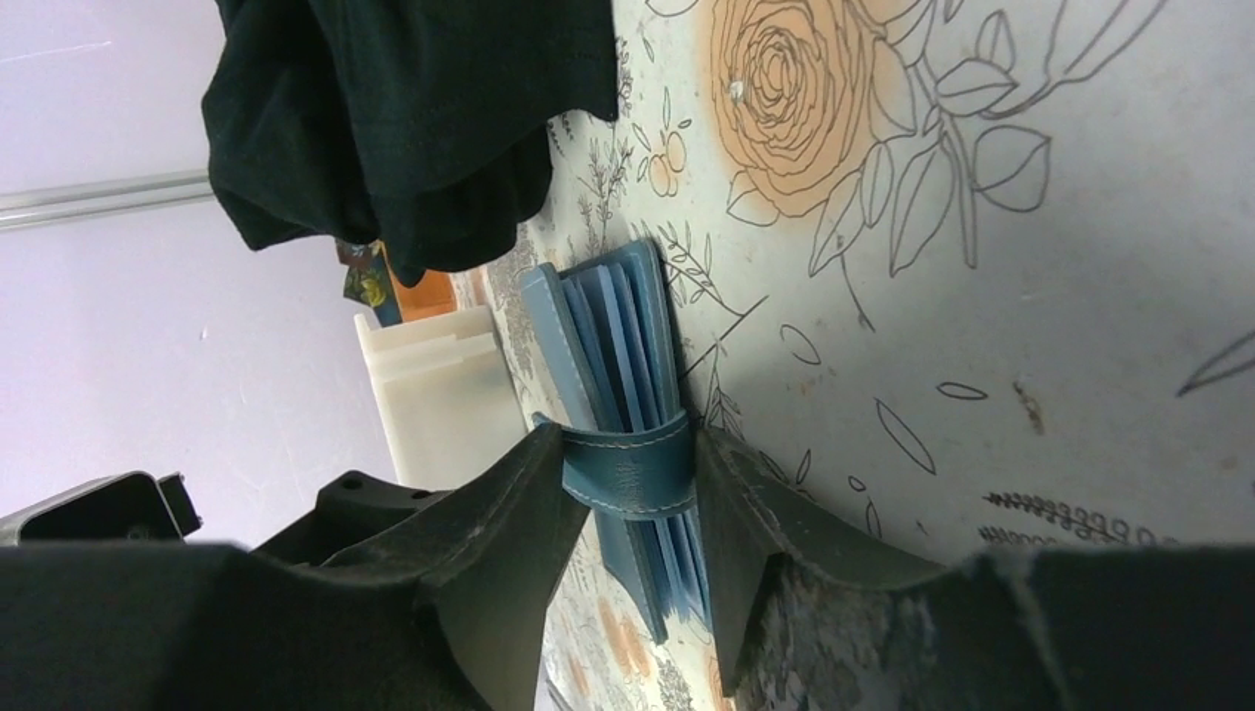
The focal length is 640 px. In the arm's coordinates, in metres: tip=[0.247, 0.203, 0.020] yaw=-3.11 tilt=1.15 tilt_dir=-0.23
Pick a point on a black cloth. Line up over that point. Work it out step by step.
Black cloth: pixel (381, 102)
Spot straight below the gripper: (630, 441)
Error right in the picture ≈ -0.078 m
Error up in the picture ≈ 0.061 m
Picture right, in the arm's axes = (cos(yaw), sin(yaw)) = (cos(-3.11), sin(-3.11)) = (-1.000, -0.032)
Picture up, in the arm's axes = (-sin(yaw), cos(yaw)) = (0.032, -1.000)
Move = error right × picture right + error up × picture up = -0.078 × (-1.000, -0.032) + 0.061 × (0.032, -1.000) = (0.080, -0.059) m
Goal = tip + move = (0.247, 0.203) + (0.080, -0.059) = (0.327, 0.144) m
Distance to move = √(0.080² + (-0.059)²) = 0.099 m
Lined up before moving (within 0.02 m)? 0.099 ≥ 0.02, so no
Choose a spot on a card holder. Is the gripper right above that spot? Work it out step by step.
Card holder: pixel (594, 304)
Spot straight below the gripper: (630, 441)
Error right in the picture ≈ -0.029 m
Error up in the picture ≈ 0.020 m
Picture right, in the arm's axes = (cos(yaw), sin(yaw)) = (cos(-3.11), sin(-3.11)) = (-1.000, -0.032)
Picture up, in the arm's axes = (-sin(yaw), cos(yaw)) = (0.032, -1.000)
Move = error right × picture right + error up × picture up = -0.029 × (-1.000, -0.032) + 0.020 × (0.032, -1.000) = (0.030, -0.019) m
Goal = tip + move = (0.247, 0.203) + (0.030, -0.019) = (0.277, 0.184) m
Distance to move = √(0.030² + (-0.019)²) = 0.036 m
Lined up (within 0.02 m)? 0.036 ≥ 0.02, so no
